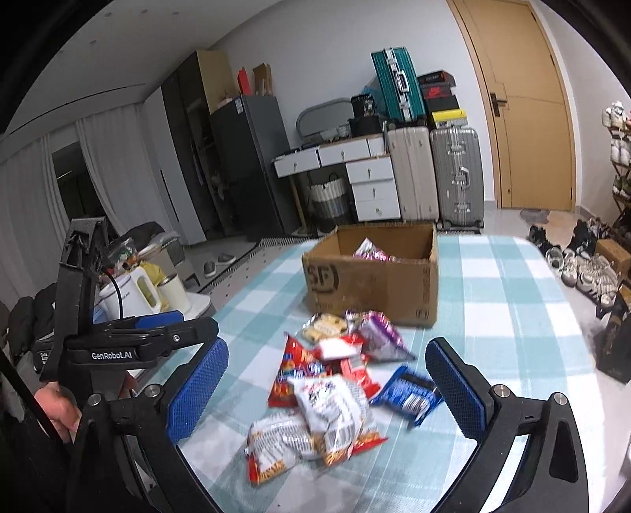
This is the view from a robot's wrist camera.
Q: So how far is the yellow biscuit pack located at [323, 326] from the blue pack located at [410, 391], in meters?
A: 0.177 m
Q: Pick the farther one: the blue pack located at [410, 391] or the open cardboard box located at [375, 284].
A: the open cardboard box
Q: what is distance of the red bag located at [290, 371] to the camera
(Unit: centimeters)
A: 25.4 cm
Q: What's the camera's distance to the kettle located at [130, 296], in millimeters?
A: 555 mm
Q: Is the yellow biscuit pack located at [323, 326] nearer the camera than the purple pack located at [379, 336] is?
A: no
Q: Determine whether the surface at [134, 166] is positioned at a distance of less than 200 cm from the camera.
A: no
